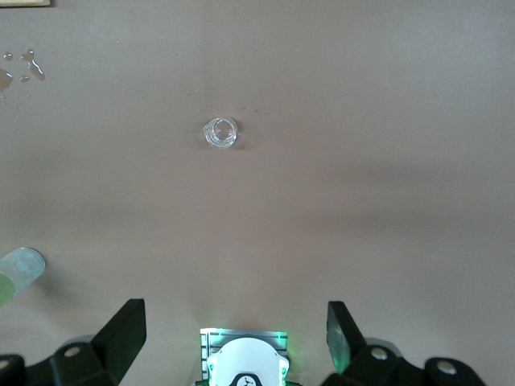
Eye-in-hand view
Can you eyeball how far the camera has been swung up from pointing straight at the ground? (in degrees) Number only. 20
